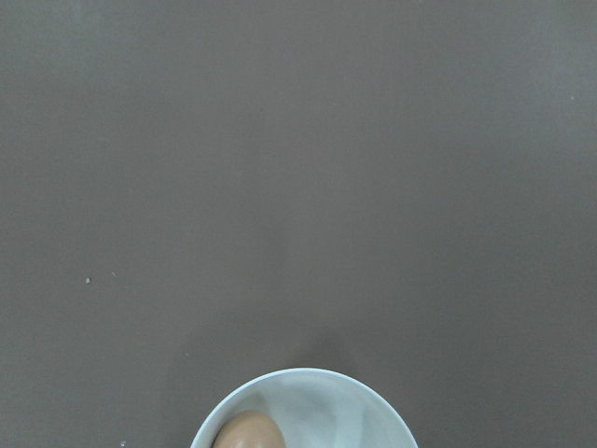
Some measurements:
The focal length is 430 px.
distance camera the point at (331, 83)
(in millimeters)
293 millimeters

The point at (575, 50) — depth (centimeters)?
29.3 centimeters

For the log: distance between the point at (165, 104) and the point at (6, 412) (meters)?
0.221 meters

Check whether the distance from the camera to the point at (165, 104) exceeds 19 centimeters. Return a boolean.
true

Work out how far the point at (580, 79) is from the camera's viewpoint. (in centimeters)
29.0 centimeters

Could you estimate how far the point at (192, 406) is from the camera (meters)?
0.267 meters

